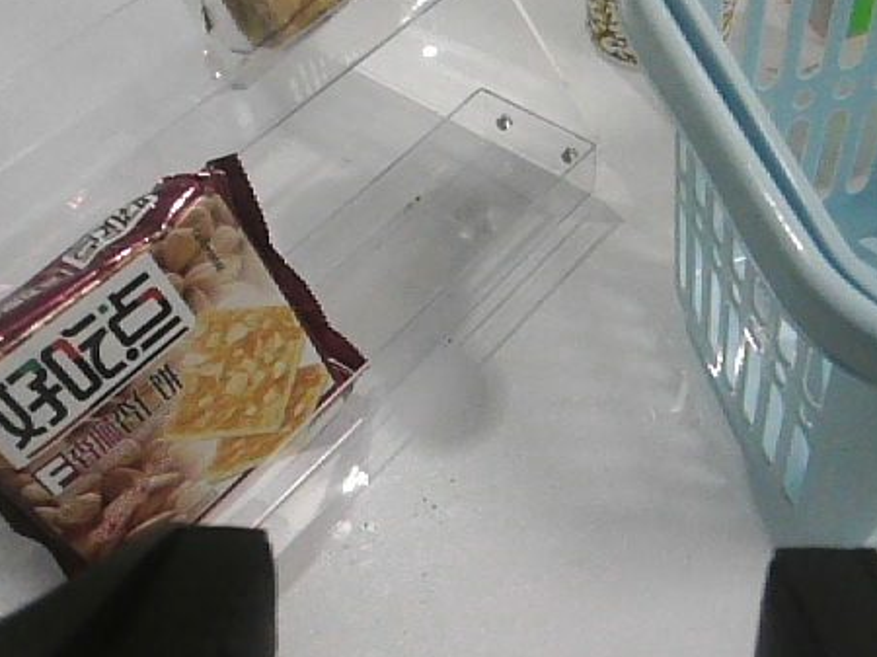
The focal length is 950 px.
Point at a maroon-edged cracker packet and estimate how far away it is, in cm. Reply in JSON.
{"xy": [162, 361], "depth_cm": 35.3}
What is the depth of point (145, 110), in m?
0.564
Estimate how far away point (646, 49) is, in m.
0.309
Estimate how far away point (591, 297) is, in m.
0.478
